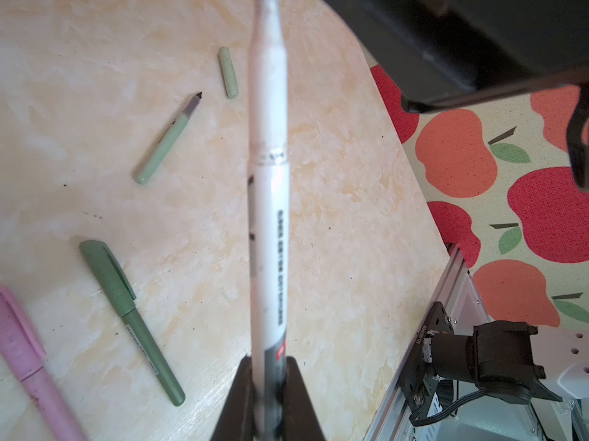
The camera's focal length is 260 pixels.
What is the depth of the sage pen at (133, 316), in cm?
19.0
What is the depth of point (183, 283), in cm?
23.0
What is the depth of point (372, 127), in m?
0.506
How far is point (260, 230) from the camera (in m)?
0.060
